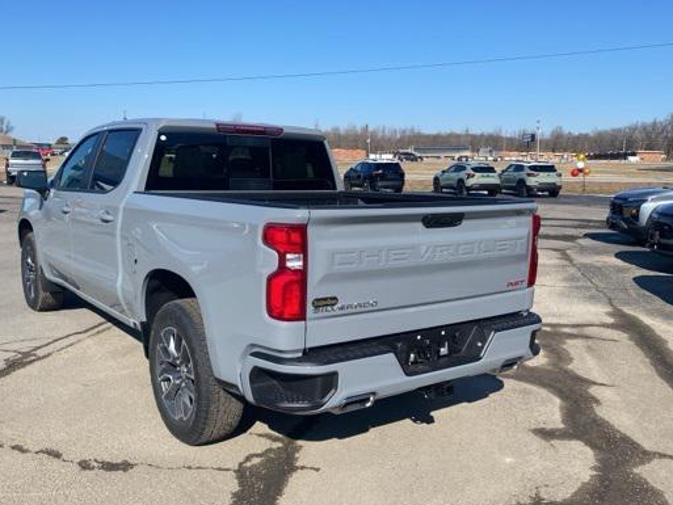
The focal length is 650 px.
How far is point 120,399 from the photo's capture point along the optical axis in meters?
4.60

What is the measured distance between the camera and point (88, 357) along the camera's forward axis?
217 inches

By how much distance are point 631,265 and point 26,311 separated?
30.5ft

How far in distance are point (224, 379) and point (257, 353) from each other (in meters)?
0.39

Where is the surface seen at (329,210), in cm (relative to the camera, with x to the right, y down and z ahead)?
(-3, -20, 305)

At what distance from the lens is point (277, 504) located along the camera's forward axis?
130 inches

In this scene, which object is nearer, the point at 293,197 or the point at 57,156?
the point at 293,197

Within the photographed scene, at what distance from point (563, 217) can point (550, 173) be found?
37.6ft

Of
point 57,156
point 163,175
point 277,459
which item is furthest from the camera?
point 57,156

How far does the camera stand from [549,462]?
3868mm

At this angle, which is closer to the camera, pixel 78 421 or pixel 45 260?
pixel 78 421

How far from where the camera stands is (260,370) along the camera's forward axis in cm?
316

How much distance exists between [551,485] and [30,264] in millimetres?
5693

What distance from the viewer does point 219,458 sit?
376 cm

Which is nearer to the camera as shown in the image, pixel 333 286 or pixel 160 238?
pixel 333 286

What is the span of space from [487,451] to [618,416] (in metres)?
1.22

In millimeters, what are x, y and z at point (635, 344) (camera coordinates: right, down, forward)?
(2875, 886, 6407)

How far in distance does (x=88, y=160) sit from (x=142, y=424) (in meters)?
2.42

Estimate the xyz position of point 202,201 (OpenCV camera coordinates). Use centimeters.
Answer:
(-74, -28, 359)

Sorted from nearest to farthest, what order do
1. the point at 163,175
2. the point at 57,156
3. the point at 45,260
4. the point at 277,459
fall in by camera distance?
1. the point at 277,459
2. the point at 163,175
3. the point at 45,260
4. the point at 57,156

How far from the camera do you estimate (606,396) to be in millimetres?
4975

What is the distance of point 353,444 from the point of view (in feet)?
13.2

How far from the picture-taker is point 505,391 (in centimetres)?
502
